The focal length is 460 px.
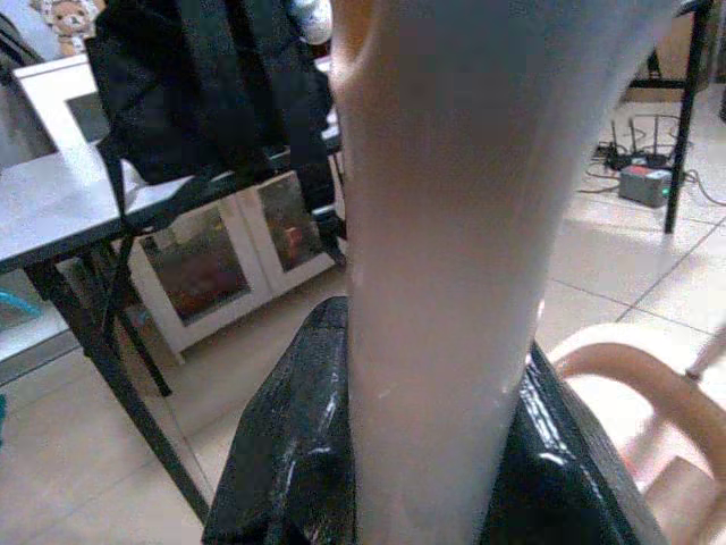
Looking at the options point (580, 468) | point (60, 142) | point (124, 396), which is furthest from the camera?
point (60, 142)

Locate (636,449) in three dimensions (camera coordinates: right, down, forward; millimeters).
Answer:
(277, 180, 472)

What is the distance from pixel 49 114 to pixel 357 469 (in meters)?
1.222

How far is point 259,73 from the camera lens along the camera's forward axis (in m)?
0.485

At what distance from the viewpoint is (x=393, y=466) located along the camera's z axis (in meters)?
0.061

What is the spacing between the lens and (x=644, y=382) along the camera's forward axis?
0.476 m

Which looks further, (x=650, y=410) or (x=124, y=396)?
(x=124, y=396)

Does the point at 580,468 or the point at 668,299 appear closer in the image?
the point at 580,468

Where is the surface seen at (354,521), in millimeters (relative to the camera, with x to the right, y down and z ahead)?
(-2, 34, 63)

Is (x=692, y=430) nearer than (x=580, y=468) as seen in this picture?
No

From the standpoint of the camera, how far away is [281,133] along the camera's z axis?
20.41 inches

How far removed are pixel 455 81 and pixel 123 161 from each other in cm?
60.4

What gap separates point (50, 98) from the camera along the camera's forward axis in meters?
1.015

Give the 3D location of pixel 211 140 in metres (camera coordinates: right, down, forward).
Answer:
(-0.178, -0.152, 0.530)

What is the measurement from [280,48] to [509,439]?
0.498 metres

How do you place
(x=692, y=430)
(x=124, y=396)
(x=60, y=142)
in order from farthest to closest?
(x=60, y=142)
(x=124, y=396)
(x=692, y=430)

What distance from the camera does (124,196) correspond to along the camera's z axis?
53.1cm

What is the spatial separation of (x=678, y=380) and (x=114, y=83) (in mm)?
679

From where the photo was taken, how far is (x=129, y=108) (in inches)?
20.76

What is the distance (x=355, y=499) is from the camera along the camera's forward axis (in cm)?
6.3

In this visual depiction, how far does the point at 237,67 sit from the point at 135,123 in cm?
15.8

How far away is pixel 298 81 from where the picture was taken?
49.5 centimetres

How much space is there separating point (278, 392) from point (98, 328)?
0.602 metres
